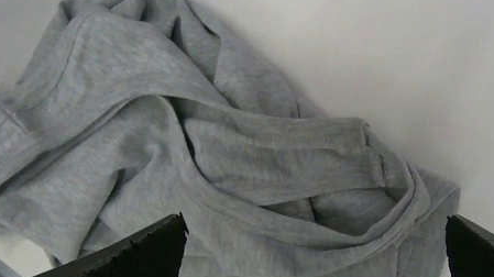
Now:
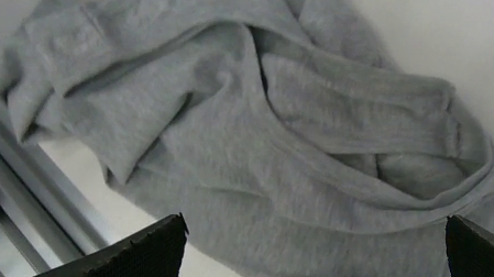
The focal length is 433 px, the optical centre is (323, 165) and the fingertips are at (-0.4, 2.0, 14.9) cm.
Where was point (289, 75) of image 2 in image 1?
[212, 137]
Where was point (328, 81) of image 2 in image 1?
[249, 138]
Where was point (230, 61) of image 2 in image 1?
[155, 131]
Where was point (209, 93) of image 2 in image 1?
[140, 166]
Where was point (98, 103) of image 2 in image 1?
[31, 196]
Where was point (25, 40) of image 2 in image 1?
out of view
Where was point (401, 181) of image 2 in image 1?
[336, 220]
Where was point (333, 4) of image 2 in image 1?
[244, 62]
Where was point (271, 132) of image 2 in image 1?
[204, 196]
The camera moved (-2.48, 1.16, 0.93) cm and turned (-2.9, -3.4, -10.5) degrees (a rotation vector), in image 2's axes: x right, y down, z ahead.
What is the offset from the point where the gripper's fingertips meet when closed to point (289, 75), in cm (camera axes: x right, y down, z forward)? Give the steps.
Same point in image 1: (212, 137)
Lens distortion: small
Without the rotation = (212, 137) rotated by (2.9, 3.4, 10.5) degrees = (247, 98)
Disparity in x = 247 - 289 = -42 px
Pixels from centre = 247 - 323 = -76 px
Depth = (focal length * move right - pixels from centre * move ahead) / disparity = (433 * (-2.48) - (-76) * 0.93) / (-42) = (-1073.84 - (-70.68)) / (-42) = -1003.16 / (-42) = 23.9 cm
Right of the camera = (x - centre x) * depth / focal length = (289 - 323) * 23.9 / 433 = -1.9 cm
Down from the camera = (y - centre y) * depth / focal length = (75 - 165) * 23.9 / 433 = -5.0 cm
From the fingertips = (right, down, depth) - fingertips = (-1.9, -5.0, 23.9) - (-0.4, 2.0, 14.9) = (-1.5, -7.0, 9.0) cm
Between the fingers? no
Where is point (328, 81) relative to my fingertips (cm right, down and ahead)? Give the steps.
Same point in image 1: (249, 138)
Lens distortion: small
Without the rotation = (249, 138) rotated by (2.9, 3.4, 10.5) degrees = (283, 106)
Disparity in x = 283 - 328 = -45 px
Pixels from centre = 283 - 323 = -40 px
Depth = (focal length * move right - pixels from centre * move ahead) / disparity = (433 * (-2.48) - (-40) * 0.93) / (-45) = (-1073.84 - (-37.2)) / (-45) = -1036.64 / (-45) = 23.0 cm
Right of the camera = (x - centre x) * depth / focal length = (328 - 323) * 23.0 / 433 = 0.3 cm
Down from the camera = (y - centre y) * depth / focal length = (81 - 165) * 23.0 / 433 = -4.5 cm
From the fingertips = (right, down, depth) - fingertips = (0.3, -4.5, 23.0) - (-0.4, 2.0, 14.9) = (0.7, -6.5, 8.1) cm
Between the fingers? no
